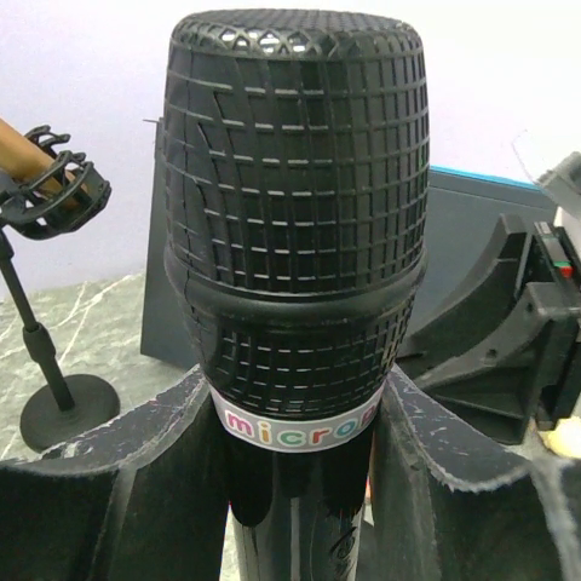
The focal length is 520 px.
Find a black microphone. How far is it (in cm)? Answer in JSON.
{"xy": [295, 136], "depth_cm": 6.6}
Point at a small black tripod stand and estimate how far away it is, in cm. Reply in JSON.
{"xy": [74, 404], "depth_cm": 61.4}
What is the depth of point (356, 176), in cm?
7.0
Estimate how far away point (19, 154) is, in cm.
41.3
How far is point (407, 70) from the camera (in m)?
0.071
